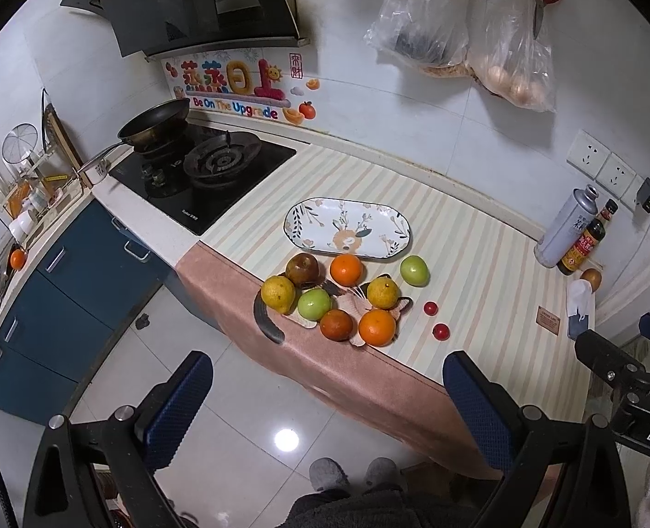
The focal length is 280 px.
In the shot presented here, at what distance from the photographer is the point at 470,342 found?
47.4 cm

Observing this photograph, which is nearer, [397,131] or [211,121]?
[397,131]

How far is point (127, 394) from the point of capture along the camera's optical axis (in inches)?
43.16

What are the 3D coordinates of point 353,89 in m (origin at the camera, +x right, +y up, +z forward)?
(0.073, 0.455, 0.633)

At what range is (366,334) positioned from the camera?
46.4 cm

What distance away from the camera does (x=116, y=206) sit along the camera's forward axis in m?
0.745

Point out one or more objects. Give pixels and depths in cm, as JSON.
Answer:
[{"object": "dark brown fruit", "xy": [302, 269], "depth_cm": 51.6}, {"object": "empty oval floral plate", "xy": [347, 229], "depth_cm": 62.7}]

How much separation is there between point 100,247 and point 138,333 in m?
0.566

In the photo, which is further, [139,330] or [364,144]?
[139,330]

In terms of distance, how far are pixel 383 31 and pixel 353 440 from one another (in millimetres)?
1335

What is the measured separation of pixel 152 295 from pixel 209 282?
114.7cm

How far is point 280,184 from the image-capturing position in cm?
73.7

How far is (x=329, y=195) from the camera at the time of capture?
0.704m

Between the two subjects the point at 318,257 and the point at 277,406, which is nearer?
the point at 318,257

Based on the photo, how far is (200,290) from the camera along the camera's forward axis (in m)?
0.567

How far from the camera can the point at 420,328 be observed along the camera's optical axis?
49.8 centimetres

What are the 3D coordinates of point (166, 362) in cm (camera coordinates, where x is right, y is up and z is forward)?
(-81.0, -50.0, 121.4)

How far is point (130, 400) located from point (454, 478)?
154.1cm
